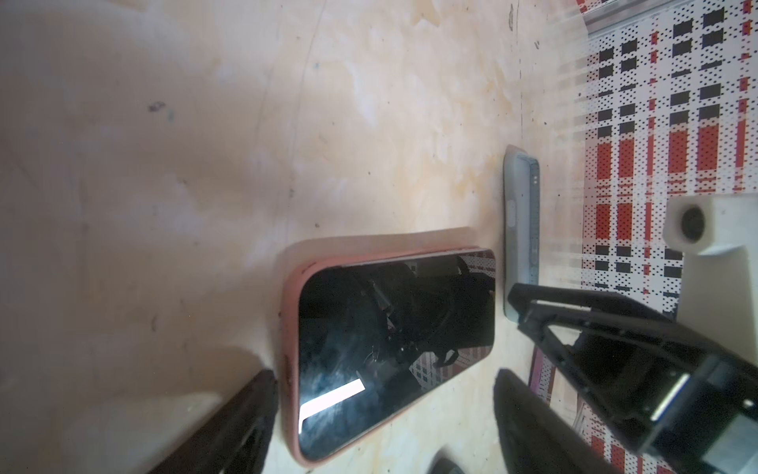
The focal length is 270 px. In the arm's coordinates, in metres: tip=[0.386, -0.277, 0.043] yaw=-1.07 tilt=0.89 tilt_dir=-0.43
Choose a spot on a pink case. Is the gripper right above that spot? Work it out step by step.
Pink case: at (290, 328)
Spot straight below the gripper: (346, 369)
Error right in the picture ≈ -0.022 m
Error up in the picture ≈ 0.019 m
Picture right, in the arm's axes = (cos(yaw), sin(yaw)) = (cos(-1.07), sin(-1.07)) = (0.480, -0.877)
Picture up, in the arm's axes = (-sin(yaw), cos(yaw)) = (0.877, 0.480)
Move = error right × picture right + error up × picture up = -0.022 × (0.480, -0.877) + 0.019 × (0.877, 0.480) = (0.006, 0.028) m
New position = tip + move = (0.386, -0.277) + (0.006, 0.028) = (0.392, -0.249) m
Length of the move = √(0.006² + 0.028²) = 0.029 m
Lined up (within 0.02 m)? 0.029 ≥ 0.02, so no
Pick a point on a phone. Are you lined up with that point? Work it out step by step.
Phone: at (393, 337)
Spot straight below the gripper: (346, 369)
Error right in the picture ≈ 0.026 m
Error up in the picture ≈ 0.006 m
Picture right, in the arm's axes = (cos(yaw), sin(yaw)) = (cos(-1.07), sin(-1.07)) = (0.480, -0.877)
Picture up, in the arm's axes = (-sin(yaw), cos(yaw)) = (0.877, 0.480)
Move = error right × picture right + error up × picture up = 0.026 × (0.480, -0.877) + 0.006 × (0.877, 0.480) = (0.018, -0.020) m
New position = tip + move = (0.386, -0.277) + (0.018, -0.020) = (0.404, -0.297) m
Length of the move = √(0.018² + (-0.020)²) = 0.027 m
Lined up (within 0.02 m)? 0.027 ≥ 0.02, so no
